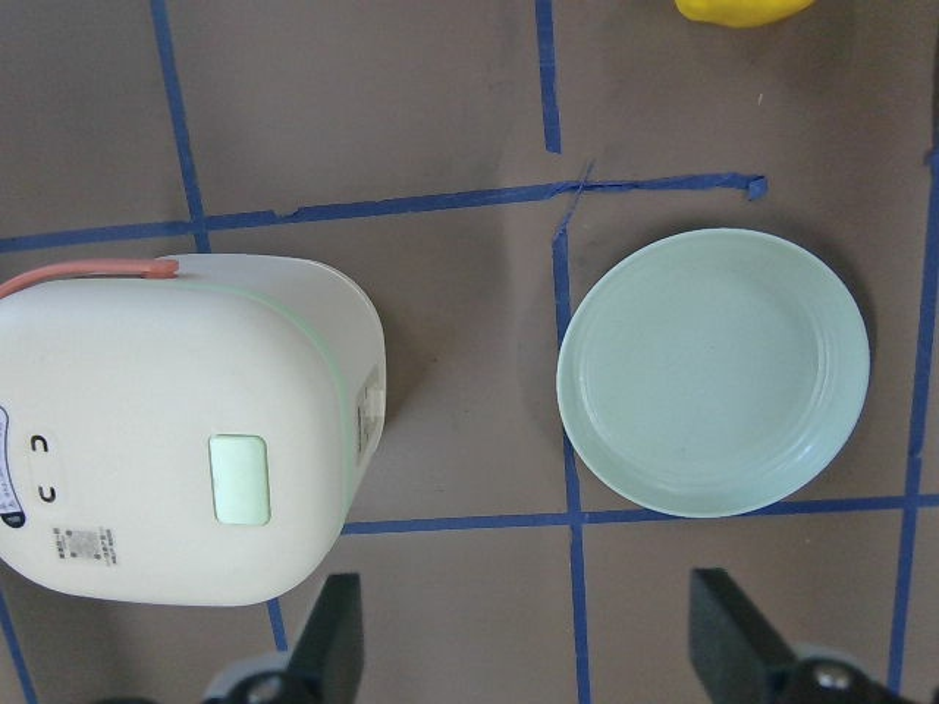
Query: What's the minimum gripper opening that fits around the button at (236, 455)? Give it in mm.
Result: 26 mm
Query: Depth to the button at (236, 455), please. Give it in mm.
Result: 305 mm
